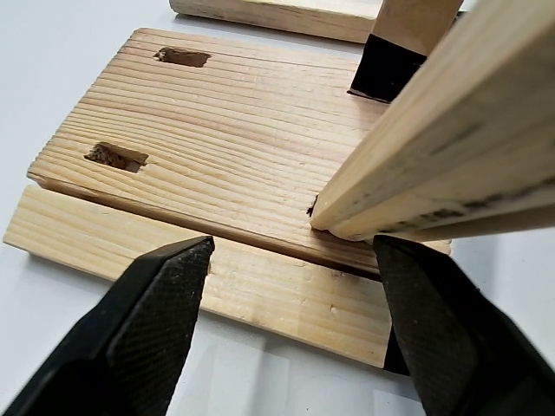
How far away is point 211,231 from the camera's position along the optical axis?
0.130 m

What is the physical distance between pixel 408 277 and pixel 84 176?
16.5cm

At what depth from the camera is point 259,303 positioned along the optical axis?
0.116 metres

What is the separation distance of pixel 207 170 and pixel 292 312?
86 millimetres

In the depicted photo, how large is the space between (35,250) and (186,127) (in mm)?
100

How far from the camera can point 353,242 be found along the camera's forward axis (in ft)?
0.401

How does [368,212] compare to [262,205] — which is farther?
[262,205]

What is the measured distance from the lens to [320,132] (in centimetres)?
14.9

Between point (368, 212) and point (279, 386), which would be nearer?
point (368, 212)

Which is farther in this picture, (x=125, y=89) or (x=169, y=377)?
(x=125, y=89)

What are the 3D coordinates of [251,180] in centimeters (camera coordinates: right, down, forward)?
(-1.7, -2.3, 13.8)

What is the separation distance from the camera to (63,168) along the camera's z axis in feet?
0.481

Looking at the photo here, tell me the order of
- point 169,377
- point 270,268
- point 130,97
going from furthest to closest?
1. point 130,97
2. point 270,268
3. point 169,377

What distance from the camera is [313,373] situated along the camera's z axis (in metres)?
0.128

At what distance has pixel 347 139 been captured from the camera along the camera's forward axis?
0.146 metres

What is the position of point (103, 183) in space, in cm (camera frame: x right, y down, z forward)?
(-9.7, -2.2, 14.2)

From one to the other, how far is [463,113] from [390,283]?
5.6 centimetres

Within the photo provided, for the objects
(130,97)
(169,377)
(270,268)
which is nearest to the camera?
(169,377)

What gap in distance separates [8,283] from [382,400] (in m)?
0.224

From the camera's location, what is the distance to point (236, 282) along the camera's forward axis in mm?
120

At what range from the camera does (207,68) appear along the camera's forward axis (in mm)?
175

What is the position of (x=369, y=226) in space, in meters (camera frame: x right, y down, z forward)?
(0.029, 0.001, 0.091)

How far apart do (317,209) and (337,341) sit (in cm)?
5.5
